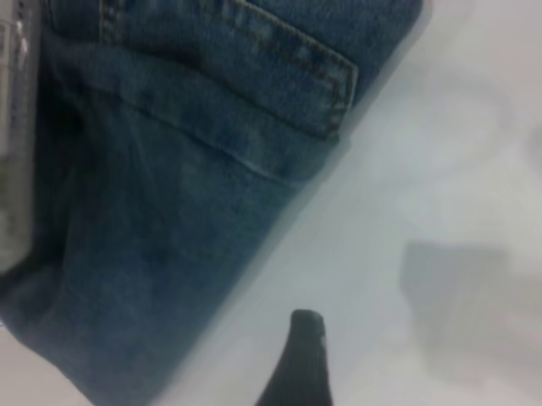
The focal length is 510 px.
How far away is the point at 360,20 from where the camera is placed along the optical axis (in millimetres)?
198

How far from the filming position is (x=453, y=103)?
200 millimetres

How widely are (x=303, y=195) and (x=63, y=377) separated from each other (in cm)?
17.7

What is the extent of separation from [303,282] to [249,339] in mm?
40

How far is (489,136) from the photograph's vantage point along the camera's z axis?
196mm

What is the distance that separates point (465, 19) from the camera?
19.6 centimetres

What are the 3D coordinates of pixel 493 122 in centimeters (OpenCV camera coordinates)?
(8.5, -3.2, 19.5)

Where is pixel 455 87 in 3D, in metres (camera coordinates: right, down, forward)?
(0.072, -0.046, 0.199)

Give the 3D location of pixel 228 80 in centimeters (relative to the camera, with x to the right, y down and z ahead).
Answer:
(-1.6, -5.4, 21.8)

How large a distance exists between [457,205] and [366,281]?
0.157ft

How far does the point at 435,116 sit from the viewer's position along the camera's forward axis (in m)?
0.203

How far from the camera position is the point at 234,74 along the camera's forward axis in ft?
0.710

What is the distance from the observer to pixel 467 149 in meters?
0.199

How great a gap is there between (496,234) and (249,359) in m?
0.122

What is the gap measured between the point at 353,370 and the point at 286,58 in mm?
133

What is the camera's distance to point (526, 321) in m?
0.193

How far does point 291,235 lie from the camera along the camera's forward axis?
0.229 metres
